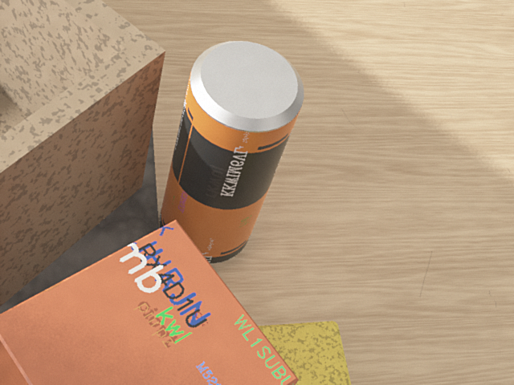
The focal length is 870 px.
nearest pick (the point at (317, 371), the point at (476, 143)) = point at (317, 371)
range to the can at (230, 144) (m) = 0.394
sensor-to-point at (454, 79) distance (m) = 0.613
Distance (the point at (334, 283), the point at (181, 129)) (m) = 0.145
